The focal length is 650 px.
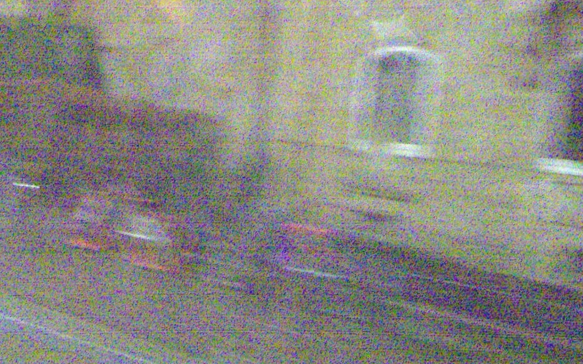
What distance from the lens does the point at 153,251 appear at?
714 centimetres

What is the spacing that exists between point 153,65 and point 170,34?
0.86 metres

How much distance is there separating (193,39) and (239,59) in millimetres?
1298

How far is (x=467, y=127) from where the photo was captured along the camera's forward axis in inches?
465

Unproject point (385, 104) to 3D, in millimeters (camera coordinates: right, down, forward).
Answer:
(1837, -1489, 13154)

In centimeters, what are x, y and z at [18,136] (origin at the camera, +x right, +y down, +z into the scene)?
(-364, -57, 824)

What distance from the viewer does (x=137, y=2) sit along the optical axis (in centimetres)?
1483

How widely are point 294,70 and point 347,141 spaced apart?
1.72 meters

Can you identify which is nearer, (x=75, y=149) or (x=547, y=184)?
(x=75, y=149)

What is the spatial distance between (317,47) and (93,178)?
5.81m

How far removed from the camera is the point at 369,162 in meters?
12.5

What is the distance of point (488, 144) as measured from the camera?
11316 mm

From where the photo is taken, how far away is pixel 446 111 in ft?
39.2

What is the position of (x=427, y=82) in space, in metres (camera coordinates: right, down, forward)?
(2.54, -1.83, 12.64)

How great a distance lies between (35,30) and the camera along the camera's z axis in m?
9.61

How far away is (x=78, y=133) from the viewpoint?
827 cm

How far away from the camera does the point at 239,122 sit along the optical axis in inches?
535

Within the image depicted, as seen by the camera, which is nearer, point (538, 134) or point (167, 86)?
point (538, 134)

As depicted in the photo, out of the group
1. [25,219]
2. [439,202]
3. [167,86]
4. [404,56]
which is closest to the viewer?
[25,219]

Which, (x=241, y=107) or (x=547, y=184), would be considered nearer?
(x=547, y=184)

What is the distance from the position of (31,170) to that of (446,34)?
302 inches

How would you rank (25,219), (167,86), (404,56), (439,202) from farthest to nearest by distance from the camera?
(167,86) → (404,56) → (439,202) → (25,219)

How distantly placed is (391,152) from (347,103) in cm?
123
